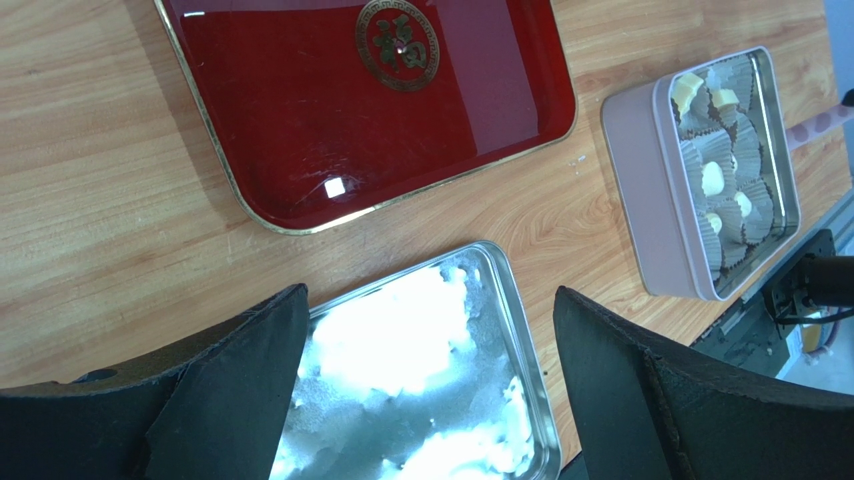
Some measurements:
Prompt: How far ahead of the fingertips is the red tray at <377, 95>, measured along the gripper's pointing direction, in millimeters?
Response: around 143 millimeters

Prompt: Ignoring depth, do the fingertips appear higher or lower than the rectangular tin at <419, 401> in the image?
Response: higher

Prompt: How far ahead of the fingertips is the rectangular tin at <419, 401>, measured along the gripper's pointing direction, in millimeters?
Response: around 13 millimeters

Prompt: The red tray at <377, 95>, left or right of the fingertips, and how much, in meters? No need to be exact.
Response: left: 0.03 meters

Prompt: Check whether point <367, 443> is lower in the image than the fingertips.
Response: yes

